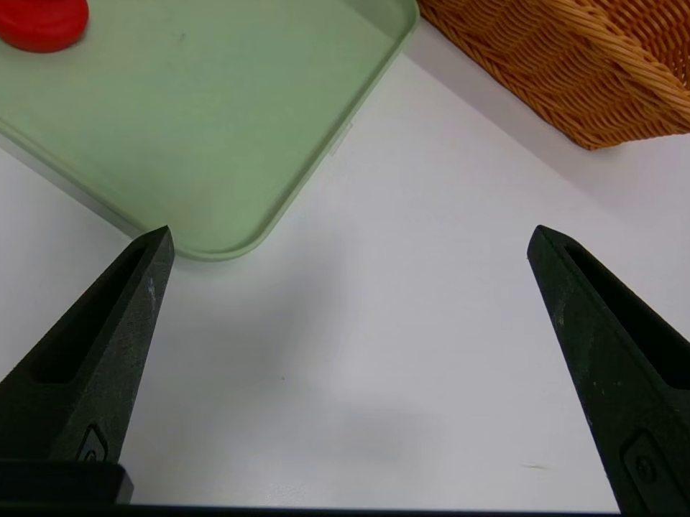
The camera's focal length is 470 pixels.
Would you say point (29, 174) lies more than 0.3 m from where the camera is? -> no
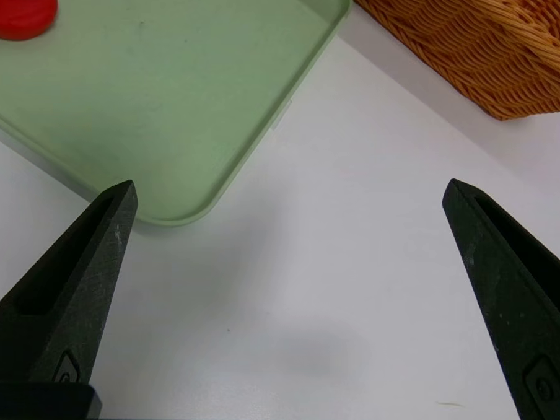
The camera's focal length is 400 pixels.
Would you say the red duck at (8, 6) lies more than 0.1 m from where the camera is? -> yes
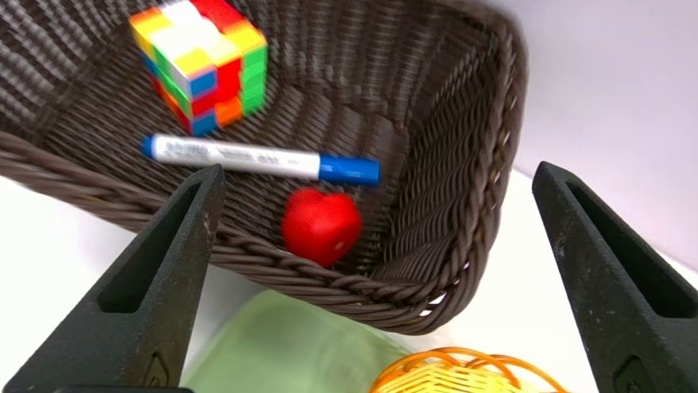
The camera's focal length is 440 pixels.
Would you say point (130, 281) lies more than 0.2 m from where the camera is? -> no
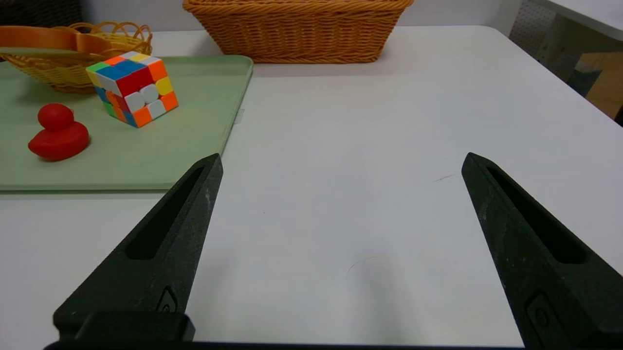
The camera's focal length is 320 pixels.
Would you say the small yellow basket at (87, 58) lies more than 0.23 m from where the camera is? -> yes
